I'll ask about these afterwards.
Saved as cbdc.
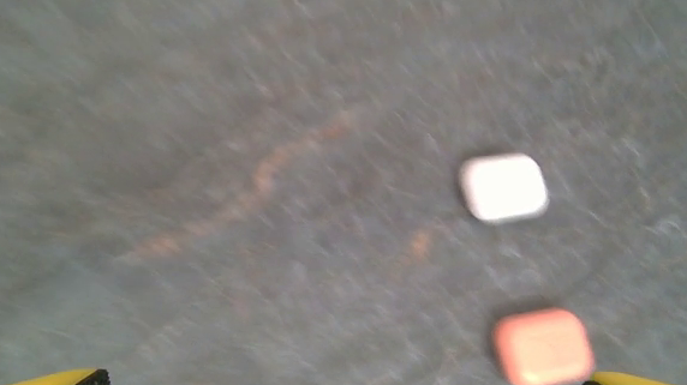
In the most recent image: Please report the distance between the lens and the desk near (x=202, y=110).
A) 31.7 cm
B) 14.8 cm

A) 31.7 cm

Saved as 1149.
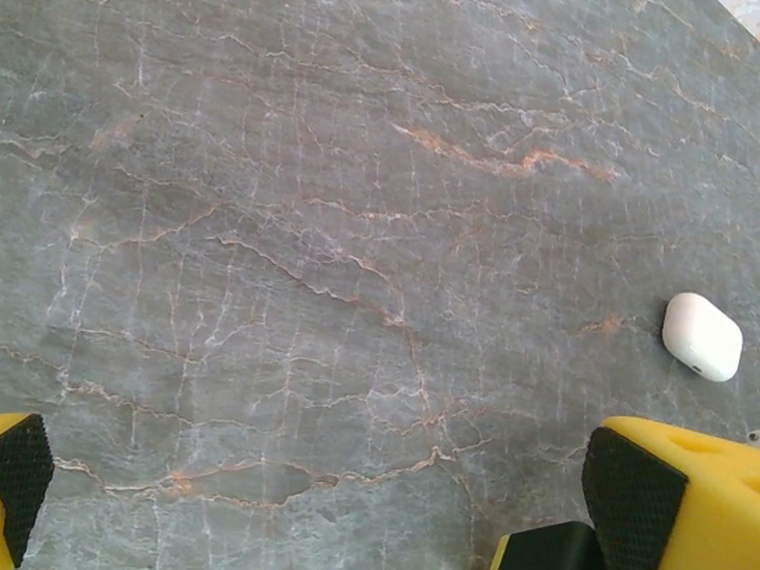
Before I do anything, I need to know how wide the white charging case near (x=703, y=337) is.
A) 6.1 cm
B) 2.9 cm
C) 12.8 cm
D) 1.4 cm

A) 6.1 cm

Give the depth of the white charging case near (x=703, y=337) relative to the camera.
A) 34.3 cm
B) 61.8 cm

A) 34.3 cm

